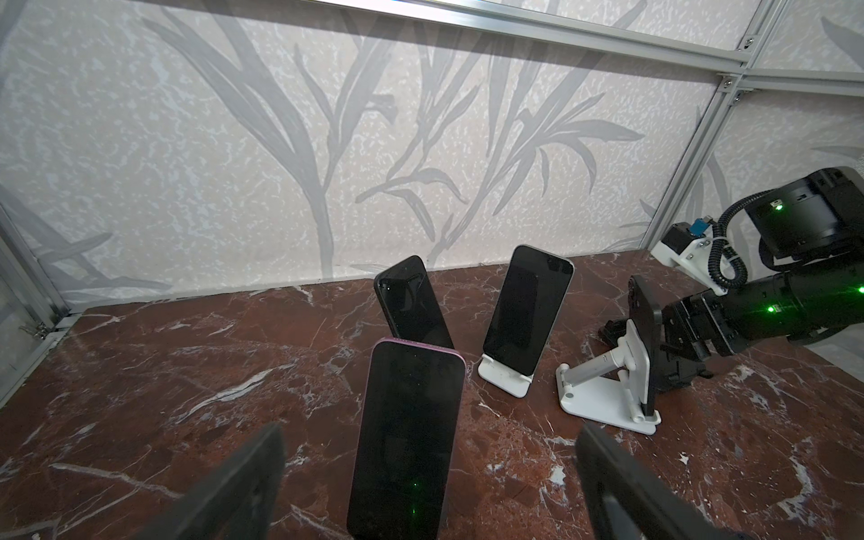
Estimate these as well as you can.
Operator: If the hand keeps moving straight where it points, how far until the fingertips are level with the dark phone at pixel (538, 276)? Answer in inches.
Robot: 10.0 inches
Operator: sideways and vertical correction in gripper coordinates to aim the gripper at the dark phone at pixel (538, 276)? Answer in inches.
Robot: 5.0 inches to the right and 3.2 inches down
